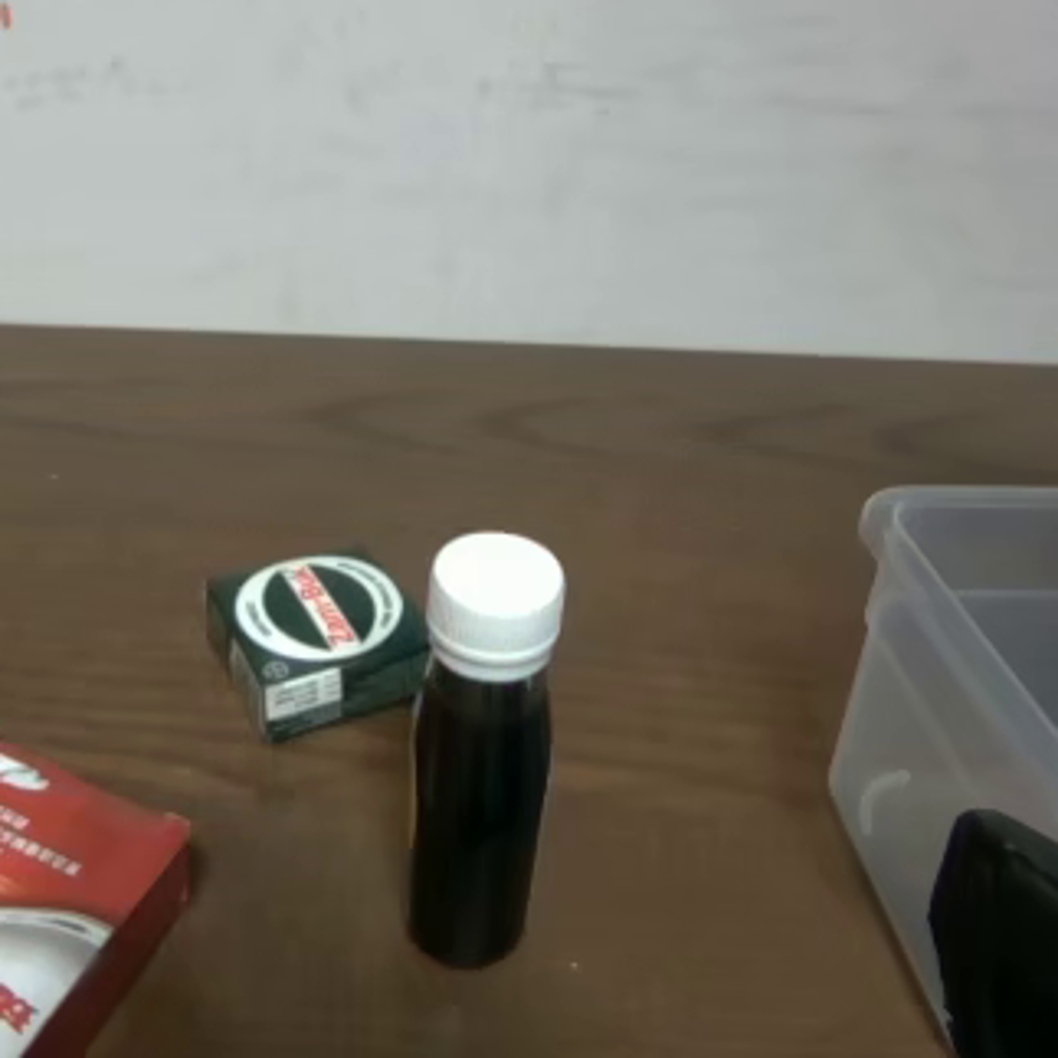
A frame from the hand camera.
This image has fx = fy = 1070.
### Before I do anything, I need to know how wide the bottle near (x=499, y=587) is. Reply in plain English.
I'd say 31 mm.

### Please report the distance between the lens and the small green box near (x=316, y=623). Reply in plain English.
Estimated at 351 mm.

